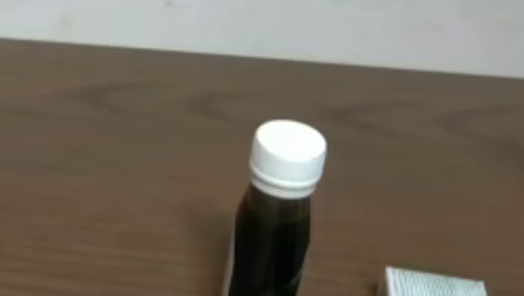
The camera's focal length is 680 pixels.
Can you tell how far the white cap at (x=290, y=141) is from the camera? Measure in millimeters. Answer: About 272 mm.
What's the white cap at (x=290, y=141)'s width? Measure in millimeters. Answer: I'd estimate 27 mm.
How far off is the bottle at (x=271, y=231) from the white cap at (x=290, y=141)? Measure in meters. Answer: They're about 0.039 m apart.
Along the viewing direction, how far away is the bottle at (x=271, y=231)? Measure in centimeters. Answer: I'd say 28.1 cm.
